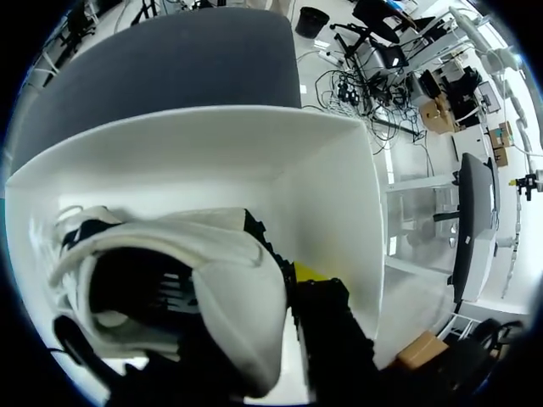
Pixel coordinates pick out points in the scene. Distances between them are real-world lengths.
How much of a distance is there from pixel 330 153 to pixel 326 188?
2.0cm

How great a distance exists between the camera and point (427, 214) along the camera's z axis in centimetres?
99.5

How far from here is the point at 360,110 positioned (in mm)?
1147

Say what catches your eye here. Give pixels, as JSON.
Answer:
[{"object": "heel collar", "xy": [229, 288]}]

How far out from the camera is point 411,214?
3.652 ft

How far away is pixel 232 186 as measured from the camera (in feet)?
0.603

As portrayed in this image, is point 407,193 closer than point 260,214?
No

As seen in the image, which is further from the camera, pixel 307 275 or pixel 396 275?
pixel 396 275

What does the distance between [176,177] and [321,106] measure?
1.186 m

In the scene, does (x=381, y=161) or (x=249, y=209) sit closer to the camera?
(x=249, y=209)

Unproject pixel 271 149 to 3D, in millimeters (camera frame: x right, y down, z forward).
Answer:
(-2, -29, 101)

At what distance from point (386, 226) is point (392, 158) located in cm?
57.6

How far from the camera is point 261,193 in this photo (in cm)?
18.9

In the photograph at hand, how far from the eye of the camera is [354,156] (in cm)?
6.9

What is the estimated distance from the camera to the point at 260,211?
0.189 meters

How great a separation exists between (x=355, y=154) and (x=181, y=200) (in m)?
0.170

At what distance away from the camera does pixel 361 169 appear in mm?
67

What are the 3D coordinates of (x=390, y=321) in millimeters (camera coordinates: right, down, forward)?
(1151, 1216, 1185)
